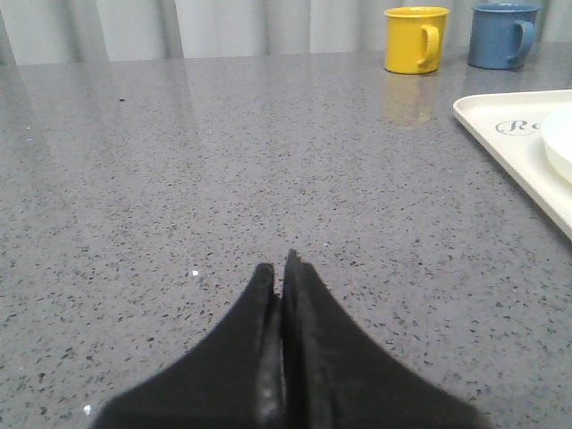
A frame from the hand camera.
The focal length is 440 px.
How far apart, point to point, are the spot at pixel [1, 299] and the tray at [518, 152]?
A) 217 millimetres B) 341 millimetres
B
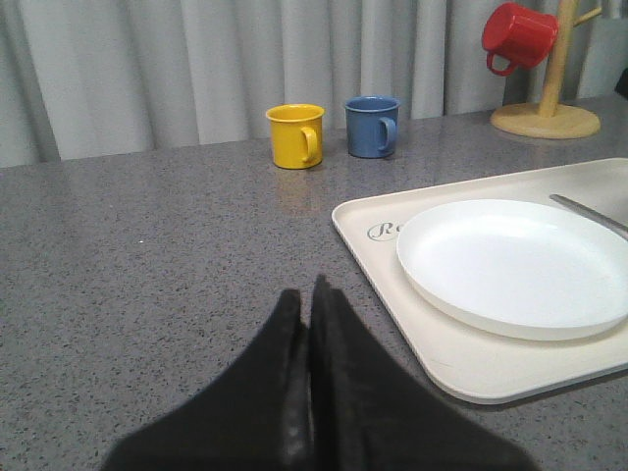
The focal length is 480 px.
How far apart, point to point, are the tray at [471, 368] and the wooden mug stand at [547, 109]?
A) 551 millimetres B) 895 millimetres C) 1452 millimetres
A
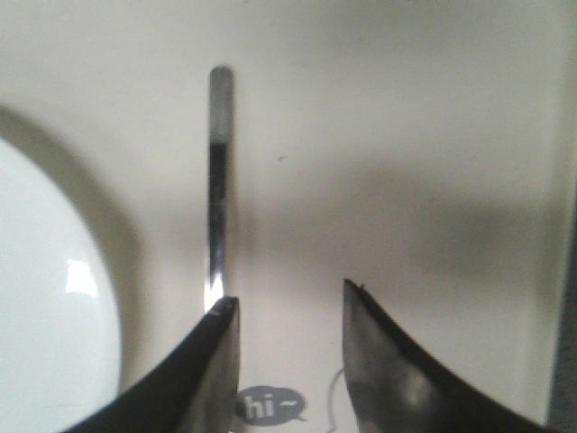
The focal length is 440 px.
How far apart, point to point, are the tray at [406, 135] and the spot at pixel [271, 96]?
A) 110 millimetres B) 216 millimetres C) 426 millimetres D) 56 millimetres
D
